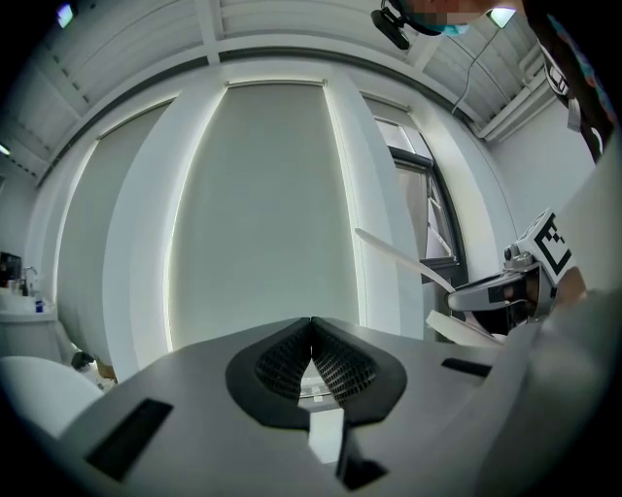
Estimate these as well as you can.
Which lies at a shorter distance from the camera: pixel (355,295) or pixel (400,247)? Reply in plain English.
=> Should be pixel (400,247).
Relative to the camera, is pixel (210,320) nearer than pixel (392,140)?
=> Yes.
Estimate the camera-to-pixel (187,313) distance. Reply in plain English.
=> Approximately 45.9 centimetres.
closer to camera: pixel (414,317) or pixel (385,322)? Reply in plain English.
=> That's pixel (414,317).
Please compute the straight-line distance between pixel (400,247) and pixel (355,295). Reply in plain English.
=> I get 26.8 centimetres.
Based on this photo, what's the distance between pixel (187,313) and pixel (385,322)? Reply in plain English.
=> Somewhere around 74.2 centimetres.
